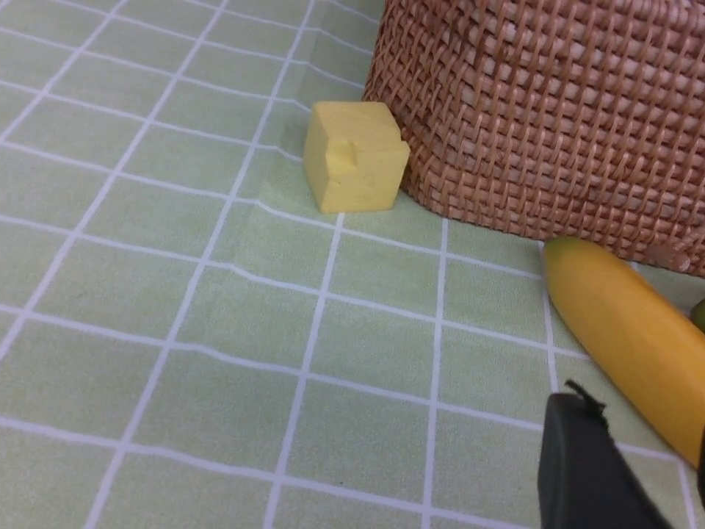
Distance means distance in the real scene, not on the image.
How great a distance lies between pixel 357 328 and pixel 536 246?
0.11 metres

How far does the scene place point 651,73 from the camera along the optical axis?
242 mm

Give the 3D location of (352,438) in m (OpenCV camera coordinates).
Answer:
(0.000, 0.057, 0.216)

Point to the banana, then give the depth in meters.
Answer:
(623, 330), 0.240 meters

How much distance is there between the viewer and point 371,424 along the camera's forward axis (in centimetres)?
22.1

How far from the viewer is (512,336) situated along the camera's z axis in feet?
0.86

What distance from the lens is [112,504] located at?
0.614ft

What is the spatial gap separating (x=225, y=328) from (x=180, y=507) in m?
0.07

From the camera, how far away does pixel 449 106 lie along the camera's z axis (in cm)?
26.5

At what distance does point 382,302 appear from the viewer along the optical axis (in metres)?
0.26

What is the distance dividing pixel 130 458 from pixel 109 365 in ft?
0.11

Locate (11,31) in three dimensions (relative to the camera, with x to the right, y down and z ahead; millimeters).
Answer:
(-161, -110, 328)

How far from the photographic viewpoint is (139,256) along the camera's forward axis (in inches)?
9.82

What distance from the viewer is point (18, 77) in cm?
30.6

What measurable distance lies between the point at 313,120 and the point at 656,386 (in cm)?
16.9

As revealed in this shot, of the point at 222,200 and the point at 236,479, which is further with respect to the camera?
the point at 222,200

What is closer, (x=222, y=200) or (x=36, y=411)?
(x=36, y=411)

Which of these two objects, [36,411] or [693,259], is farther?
[693,259]
